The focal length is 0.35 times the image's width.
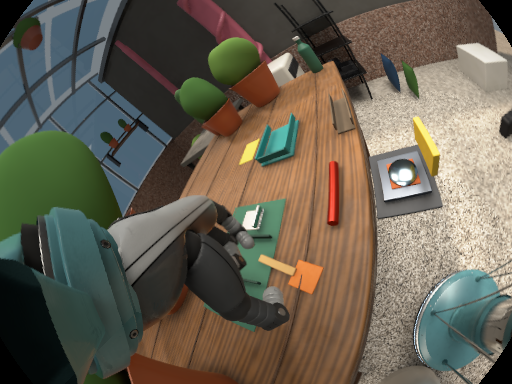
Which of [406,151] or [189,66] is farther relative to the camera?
[189,66]

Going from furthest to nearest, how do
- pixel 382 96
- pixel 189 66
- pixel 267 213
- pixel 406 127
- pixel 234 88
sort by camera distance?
1. pixel 189 66
2. pixel 382 96
3. pixel 406 127
4. pixel 234 88
5. pixel 267 213

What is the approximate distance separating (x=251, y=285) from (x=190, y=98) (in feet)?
2.840

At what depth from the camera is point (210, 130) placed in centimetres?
110.5

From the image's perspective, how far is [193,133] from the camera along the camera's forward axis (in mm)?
3568

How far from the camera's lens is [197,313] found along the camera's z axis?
1.244 feet

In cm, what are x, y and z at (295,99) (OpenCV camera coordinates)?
(17.6, -41.2, 70.3)

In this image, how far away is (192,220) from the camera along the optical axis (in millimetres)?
92

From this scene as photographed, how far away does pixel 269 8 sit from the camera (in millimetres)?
1334

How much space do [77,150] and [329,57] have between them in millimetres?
2570

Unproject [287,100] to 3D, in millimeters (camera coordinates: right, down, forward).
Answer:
(149, -432, 752)

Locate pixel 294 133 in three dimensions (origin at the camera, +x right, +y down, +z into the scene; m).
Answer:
(0.123, -0.186, 0.535)

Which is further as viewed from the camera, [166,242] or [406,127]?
[406,127]

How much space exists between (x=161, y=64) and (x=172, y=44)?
1.590 ft

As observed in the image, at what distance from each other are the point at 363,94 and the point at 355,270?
2.322 m

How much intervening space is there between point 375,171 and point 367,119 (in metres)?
1.665

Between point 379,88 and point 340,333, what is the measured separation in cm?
246.2

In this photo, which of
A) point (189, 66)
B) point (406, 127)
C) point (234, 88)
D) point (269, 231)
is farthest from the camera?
point (189, 66)

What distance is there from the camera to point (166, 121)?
3474 mm

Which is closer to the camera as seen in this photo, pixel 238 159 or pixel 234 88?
pixel 238 159

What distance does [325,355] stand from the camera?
16.8 cm

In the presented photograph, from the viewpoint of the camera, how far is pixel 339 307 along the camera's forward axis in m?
0.206

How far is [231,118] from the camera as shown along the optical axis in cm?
89.9
